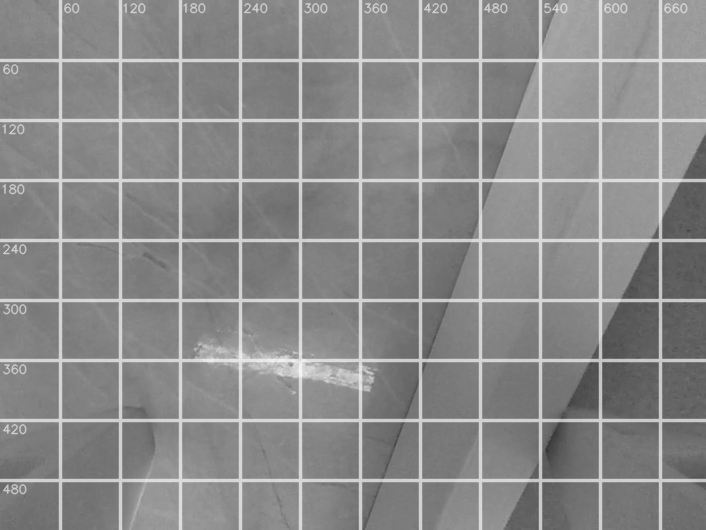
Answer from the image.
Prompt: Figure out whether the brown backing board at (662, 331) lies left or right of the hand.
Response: The answer is right.

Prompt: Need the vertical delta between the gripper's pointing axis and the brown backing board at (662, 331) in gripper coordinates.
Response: Jog 0.5 cm up.

